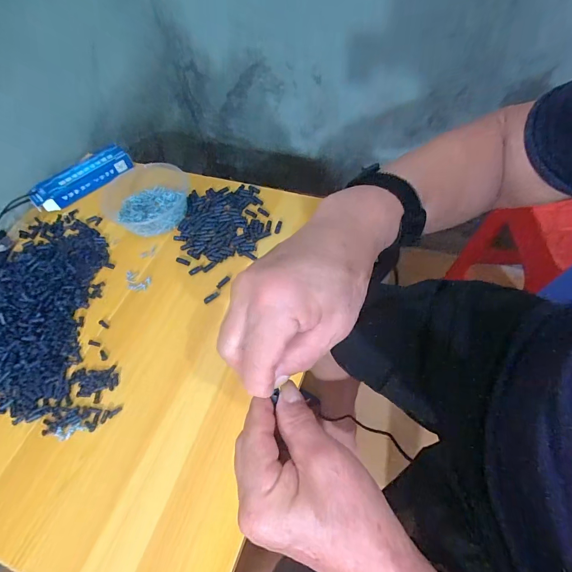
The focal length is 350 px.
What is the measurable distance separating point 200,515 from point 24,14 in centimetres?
84.8

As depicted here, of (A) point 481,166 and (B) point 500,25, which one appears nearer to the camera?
(A) point 481,166

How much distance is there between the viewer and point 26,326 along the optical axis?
50.5 centimetres

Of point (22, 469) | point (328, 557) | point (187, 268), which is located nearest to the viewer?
point (328, 557)

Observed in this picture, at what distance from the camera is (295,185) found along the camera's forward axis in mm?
1108

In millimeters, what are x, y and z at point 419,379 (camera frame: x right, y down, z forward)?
(169, 117, 442)

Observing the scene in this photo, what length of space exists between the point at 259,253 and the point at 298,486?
39.5 centimetres

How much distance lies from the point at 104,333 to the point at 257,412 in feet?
1.19

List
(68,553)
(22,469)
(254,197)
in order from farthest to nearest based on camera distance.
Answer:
(254,197)
(22,469)
(68,553)

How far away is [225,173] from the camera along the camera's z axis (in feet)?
3.65

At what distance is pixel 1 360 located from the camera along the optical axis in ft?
1.59

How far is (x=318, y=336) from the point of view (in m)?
0.22

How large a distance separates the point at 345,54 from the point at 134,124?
548 mm

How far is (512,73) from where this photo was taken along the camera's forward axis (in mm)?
727

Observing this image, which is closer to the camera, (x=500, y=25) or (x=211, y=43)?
(x=500, y=25)

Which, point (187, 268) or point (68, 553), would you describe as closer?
point (68, 553)

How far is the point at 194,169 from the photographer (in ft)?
3.54

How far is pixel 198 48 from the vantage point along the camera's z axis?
2.749 feet

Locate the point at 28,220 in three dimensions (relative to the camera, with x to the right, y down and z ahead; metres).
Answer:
(-0.452, -0.115, 0.635)

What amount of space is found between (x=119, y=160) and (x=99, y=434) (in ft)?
1.61

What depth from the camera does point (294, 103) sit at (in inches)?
35.09

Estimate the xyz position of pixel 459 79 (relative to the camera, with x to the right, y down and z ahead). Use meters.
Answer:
(0.372, -0.443, 0.748)

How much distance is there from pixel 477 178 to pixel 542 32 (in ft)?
1.94
